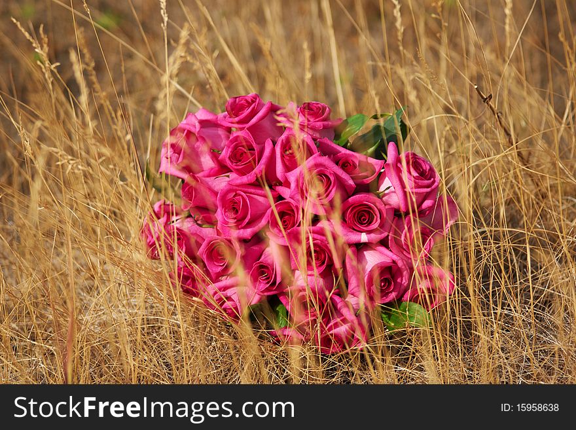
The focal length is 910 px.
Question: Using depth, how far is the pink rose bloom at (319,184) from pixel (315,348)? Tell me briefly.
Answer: Approximately 0.150 m.

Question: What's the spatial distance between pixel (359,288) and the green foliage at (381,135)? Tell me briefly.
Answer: approx 0.141 m

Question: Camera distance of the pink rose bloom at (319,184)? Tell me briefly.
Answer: It's about 0.742 m away.

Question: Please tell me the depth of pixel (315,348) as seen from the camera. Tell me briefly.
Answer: 0.793 m, roughly.

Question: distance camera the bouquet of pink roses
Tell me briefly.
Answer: It's about 0.744 m away.

